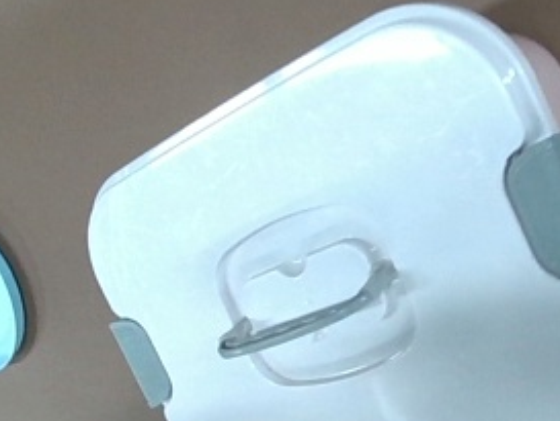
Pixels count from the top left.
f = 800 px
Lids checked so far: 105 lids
Tell me how far into the scene point <72, 3> sits, measured from the camera. -> 28.2 inches
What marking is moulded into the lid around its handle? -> There is a rounded, roughly oval outline moulded into the lid around the handle.
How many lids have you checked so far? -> 105 lids
what's the real distance point <150, 263> to the white box located at <444, 155> -> 8.8 inches
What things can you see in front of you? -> I can see a white lidded container with a handle and clips, and part of a teal object, on a brown surface.
I want to know how far the white box located at <444, 155> is from the camera. -> 15.0 inches
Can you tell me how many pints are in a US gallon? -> There are eight pints in a US gallon.
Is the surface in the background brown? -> Yes, the background surface is brown.
